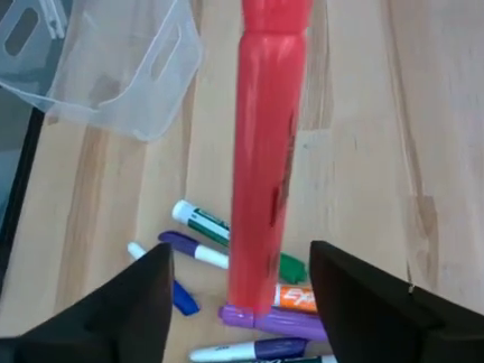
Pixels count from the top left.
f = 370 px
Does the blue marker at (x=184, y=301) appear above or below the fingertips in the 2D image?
Below.

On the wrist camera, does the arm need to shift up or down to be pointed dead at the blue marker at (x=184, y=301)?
Down.

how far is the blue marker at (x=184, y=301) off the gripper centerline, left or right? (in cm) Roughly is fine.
Left: 4 cm.

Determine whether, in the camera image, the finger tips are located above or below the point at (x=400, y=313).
Above.

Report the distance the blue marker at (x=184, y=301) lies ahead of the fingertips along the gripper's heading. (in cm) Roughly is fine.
14 cm.

